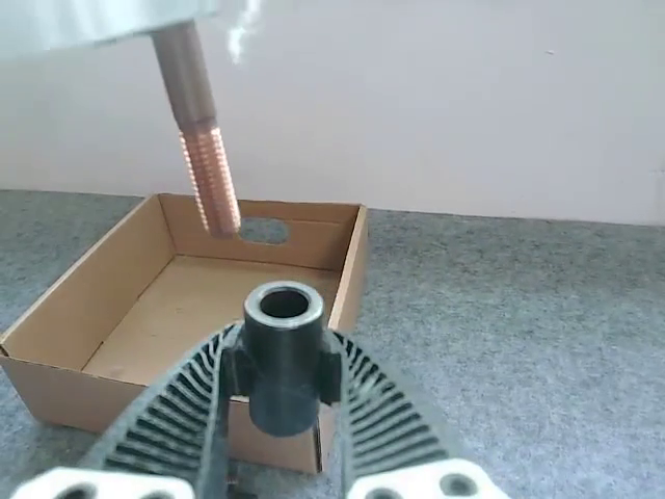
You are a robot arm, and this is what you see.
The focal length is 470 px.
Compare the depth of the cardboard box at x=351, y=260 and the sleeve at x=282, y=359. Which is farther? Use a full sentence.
Comparing the sleeve at x=282, y=359 and the cardboard box at x=351, y=260, the more distant object is the cardboard box.

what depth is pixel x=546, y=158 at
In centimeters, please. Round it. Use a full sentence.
In camera coordinates, pixel x=546, y=158 has a depth of 42 cm.

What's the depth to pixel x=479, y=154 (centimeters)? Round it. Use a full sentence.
The z-distance from the camera to pixel x=479, y=154 is 43 cm.

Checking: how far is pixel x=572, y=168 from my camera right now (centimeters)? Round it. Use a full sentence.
From where the picture was taken, pixel x=572, y=168 is about 43 cm away.

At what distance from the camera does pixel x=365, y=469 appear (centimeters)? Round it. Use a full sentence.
Pixel x=365, y=469 is at a depth of 8 cm.

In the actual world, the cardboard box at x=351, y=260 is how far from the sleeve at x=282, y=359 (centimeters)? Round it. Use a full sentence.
A straight line from the cardboard box at x=351, y=260 to the sleeve at x=282, y=359 would be 21 cm long.

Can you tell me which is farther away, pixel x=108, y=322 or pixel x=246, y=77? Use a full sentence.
From the camera's viewpoint, the farther of pixel x=108, y=322 and pixel x=246, y=77 is pixel x=246, y=77.

